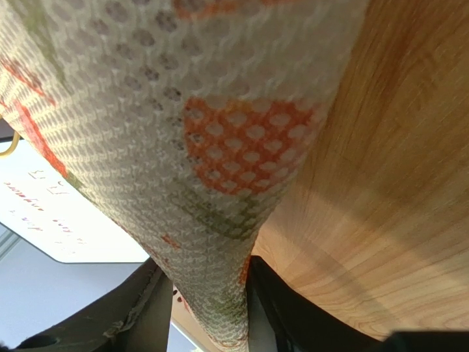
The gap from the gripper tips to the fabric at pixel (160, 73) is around 9.7 centimeters.
